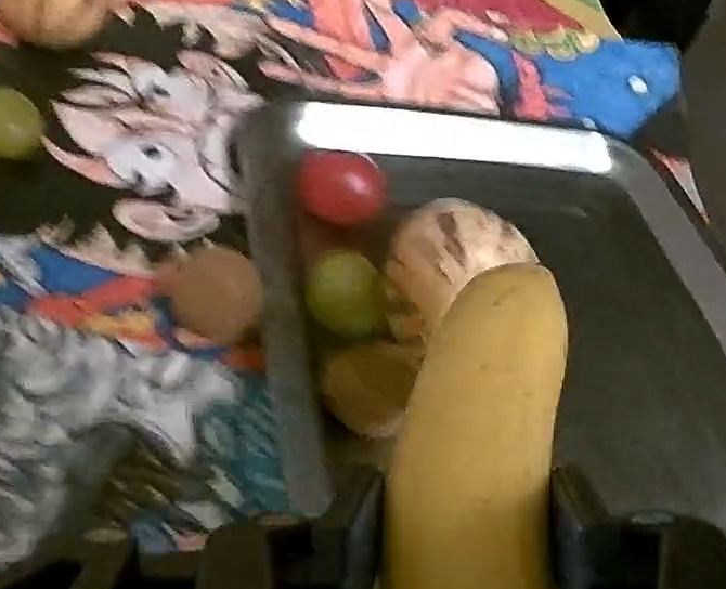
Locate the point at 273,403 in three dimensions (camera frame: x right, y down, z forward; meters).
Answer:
(-0.025, 0.030, 0.219)

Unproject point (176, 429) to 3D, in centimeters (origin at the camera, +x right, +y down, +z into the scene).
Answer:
(-5.1, 3.6, 21.3)

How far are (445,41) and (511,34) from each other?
0.04 m

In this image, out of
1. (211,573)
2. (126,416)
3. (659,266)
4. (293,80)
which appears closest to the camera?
(211,573)

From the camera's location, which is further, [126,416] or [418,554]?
[126,416]

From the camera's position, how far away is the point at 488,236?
9.33 inches

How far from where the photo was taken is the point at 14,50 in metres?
0.32

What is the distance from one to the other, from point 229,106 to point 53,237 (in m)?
0.12

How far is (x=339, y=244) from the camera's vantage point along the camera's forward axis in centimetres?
29.0

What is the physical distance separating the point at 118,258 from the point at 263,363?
6.2 centimetres

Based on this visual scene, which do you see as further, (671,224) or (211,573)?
(671,224)

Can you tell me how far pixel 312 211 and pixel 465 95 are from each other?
0.14 metres

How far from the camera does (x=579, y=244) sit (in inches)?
12.95

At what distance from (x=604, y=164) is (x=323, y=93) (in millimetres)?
139

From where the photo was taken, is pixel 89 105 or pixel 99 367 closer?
pixel 99 367

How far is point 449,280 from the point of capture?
0.761ft

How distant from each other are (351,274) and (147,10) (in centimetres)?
21.8

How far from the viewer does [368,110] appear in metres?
0.34

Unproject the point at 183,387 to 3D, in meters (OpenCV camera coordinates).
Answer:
(-0.051, 0.026, 0.225)

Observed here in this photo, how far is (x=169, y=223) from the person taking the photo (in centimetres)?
27.6

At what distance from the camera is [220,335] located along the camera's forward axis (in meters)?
0.23

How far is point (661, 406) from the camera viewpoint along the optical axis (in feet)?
0.88

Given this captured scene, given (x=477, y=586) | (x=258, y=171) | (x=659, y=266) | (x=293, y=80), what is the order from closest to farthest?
(x=477, y=586), (x=258, y=171), (x=659, y=266), (x=293, y=80)
